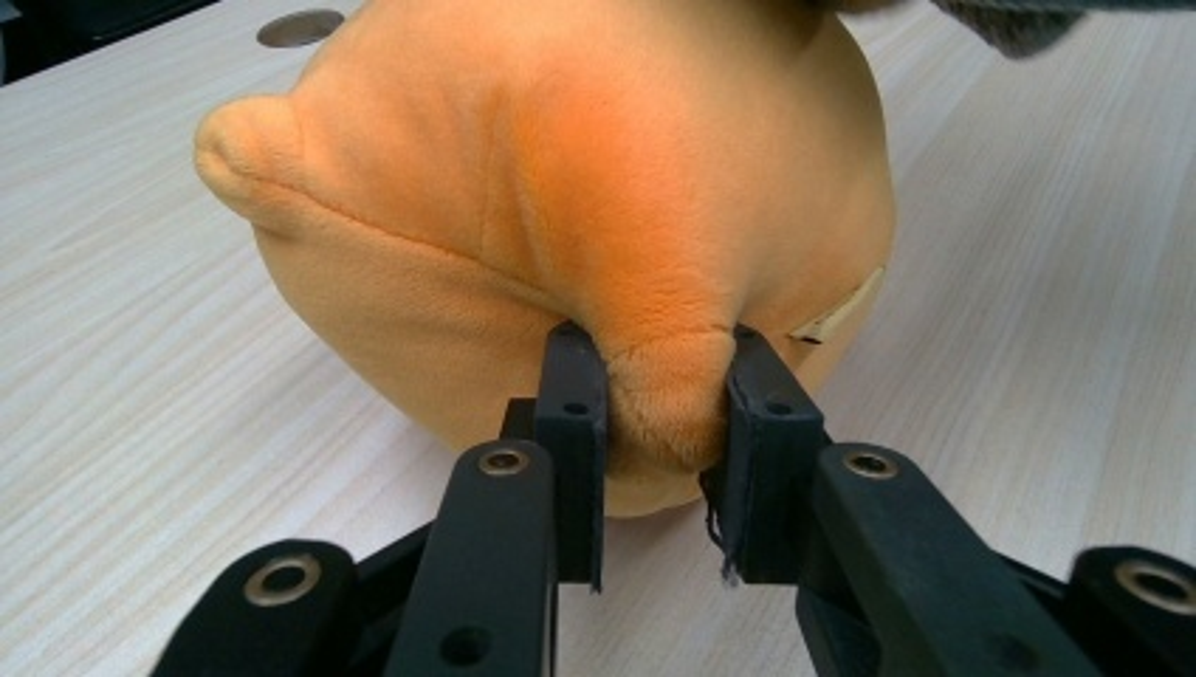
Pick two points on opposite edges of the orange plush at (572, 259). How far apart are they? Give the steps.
Actual size ≈ 11.3 cm
Opposite edges: (266, 259), (887, 259)
Size in the image = 887 - 266 = 621 px
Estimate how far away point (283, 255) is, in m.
0.098
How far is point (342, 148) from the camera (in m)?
0.088
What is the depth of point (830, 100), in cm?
10.1
